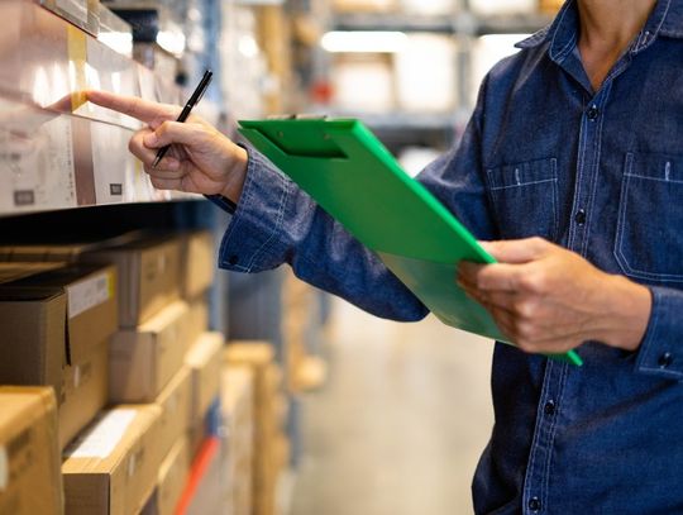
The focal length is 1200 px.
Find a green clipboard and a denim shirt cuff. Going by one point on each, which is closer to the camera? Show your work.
Green clipboard: at (381, 210), depth ≈ 93.4 cm
Denim shirt cuff: at (257, 219), depth ≈ 113.2 cm
Comparison: 93.4 < 113.2
Closer: green clipboard
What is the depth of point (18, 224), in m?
1.42
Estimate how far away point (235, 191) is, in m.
1.13
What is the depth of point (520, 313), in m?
0.91
